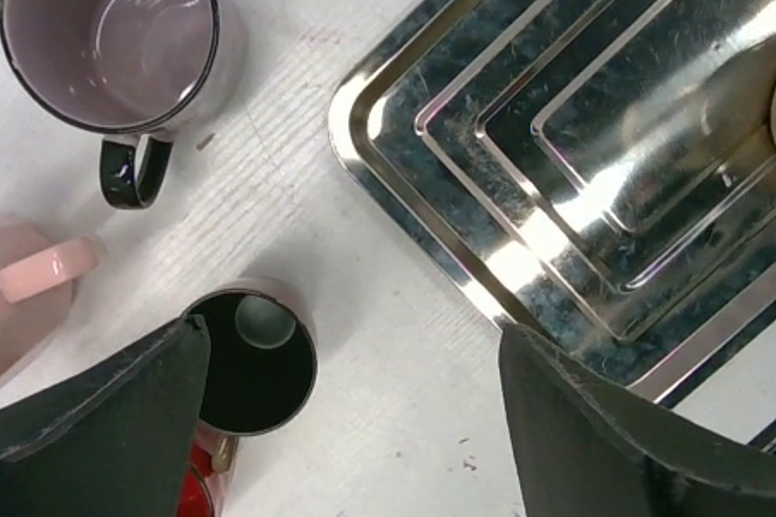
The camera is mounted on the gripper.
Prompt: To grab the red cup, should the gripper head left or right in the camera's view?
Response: Left.

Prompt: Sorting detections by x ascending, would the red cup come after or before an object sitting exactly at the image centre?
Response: Before.

